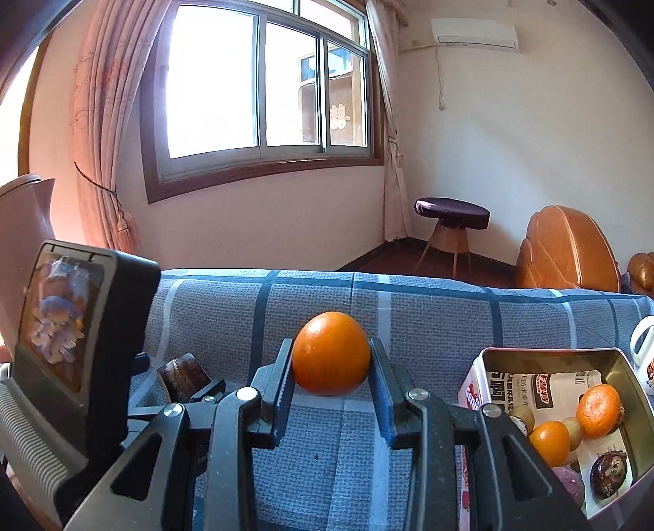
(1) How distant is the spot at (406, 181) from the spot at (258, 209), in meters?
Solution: ~1.624 meters
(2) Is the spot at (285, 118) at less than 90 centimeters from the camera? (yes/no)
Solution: No
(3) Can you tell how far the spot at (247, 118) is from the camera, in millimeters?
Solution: ~1039 millimeters
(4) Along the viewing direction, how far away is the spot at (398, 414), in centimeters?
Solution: ~6.9 centimeters
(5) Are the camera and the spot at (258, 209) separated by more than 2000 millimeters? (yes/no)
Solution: No
